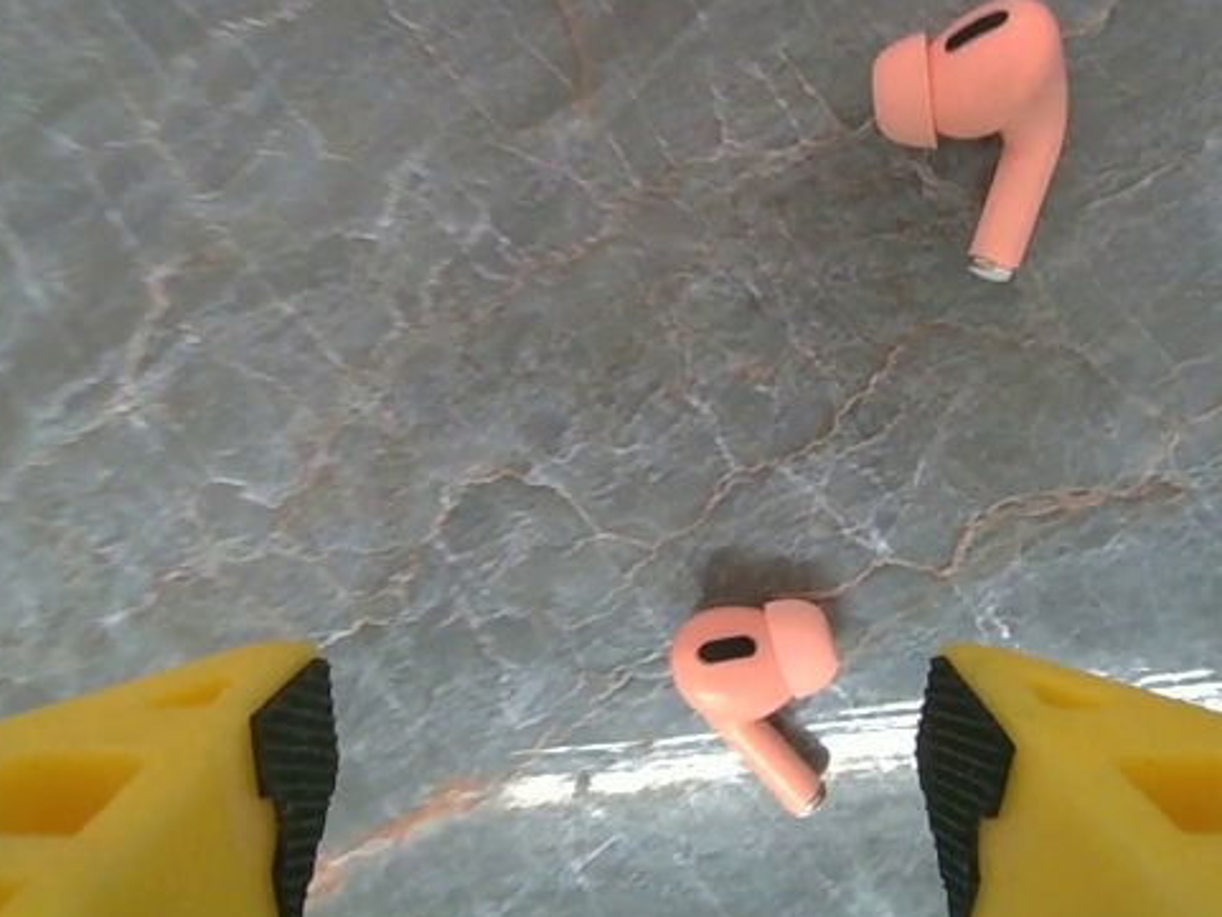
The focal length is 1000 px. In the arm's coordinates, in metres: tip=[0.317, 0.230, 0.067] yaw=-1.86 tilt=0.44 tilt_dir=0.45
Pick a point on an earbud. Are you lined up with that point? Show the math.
Earbud: at (740, 659)
Spot straight below the gripper: (730, 518)
Gap right in the picture ~ 0.003 m
Gap up in the picture ~ -0.015 m
Picture right, in the arm's axes = (cos(yaw), sin(yaw)) = (cos(-1.86), sin(-1.86)) = (-0.285, -0.958)
Picture up, in the arm's axes = (-sin(yaw), cos(yaw)) = (0.958, -0.285)
Move = gap right * picture right + gap up * picture up = 0.003 * (-0.285, -0.958) + (-0.015) * (0.958, -0.285) = (-0.015, 0.001) m
Target = tip + move = (0.317, 0.230) + (-0.015, 0.001) = (0.302, 0.231) m
Distance to move = sqrt((-0.015)**2 + 0.001**2) = 0.015 m
Lined up (within 0.02 m)? 0.015 < 0.02, so yes
